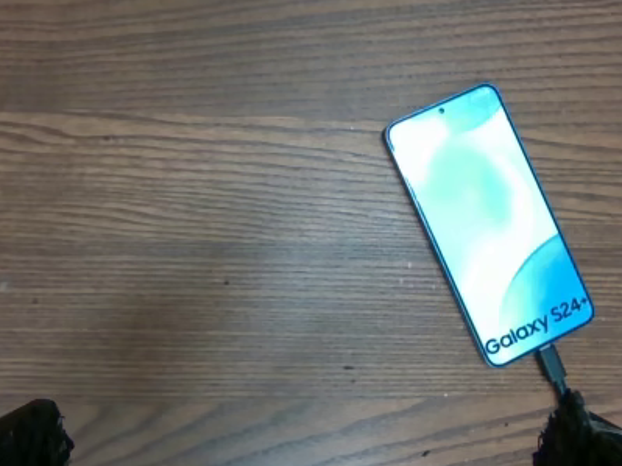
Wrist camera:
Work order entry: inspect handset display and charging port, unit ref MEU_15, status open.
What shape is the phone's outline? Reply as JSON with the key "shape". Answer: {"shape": "rounded rectangle"}
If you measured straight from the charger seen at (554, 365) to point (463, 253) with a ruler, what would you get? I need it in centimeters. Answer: 9.0 cm.
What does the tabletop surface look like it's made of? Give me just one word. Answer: Wood
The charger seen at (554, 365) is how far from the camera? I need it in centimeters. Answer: 30.2 cm.
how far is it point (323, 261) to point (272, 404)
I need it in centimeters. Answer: 8.7 cm.
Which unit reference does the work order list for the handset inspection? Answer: MEU_15
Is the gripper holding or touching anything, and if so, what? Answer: Apparently the cable, at the right finger
